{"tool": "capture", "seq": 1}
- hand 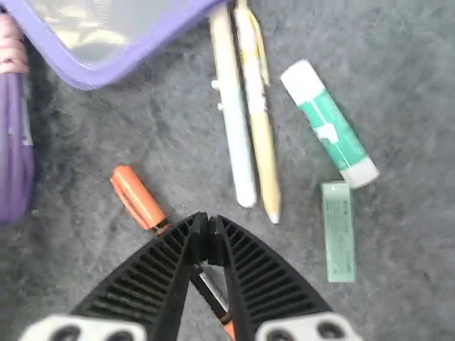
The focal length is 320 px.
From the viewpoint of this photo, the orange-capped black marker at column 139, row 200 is 19 cm away.
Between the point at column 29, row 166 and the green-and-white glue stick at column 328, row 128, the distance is 17 cm.
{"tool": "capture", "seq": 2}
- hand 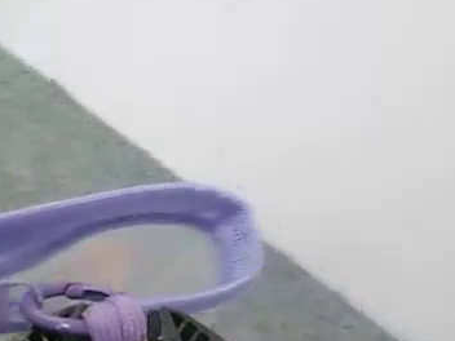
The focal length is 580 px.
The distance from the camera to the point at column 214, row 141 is 50 cm.
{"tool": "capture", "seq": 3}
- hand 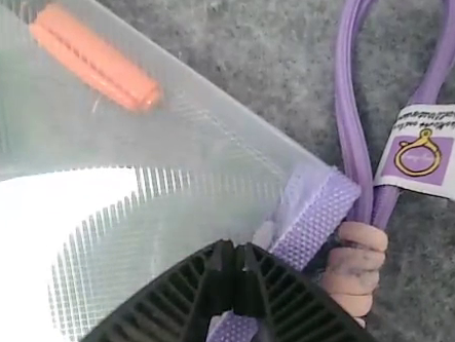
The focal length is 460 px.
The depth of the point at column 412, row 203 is 14 cm.
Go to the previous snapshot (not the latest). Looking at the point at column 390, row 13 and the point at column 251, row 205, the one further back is the point at column 251, row 205.
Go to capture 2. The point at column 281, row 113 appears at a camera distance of 47 cm.
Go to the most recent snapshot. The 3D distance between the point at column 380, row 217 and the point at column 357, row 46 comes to 6 cm.
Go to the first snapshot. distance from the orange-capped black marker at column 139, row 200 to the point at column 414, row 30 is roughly 21 cm
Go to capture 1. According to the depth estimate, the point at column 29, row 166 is 18 cm from the camera.
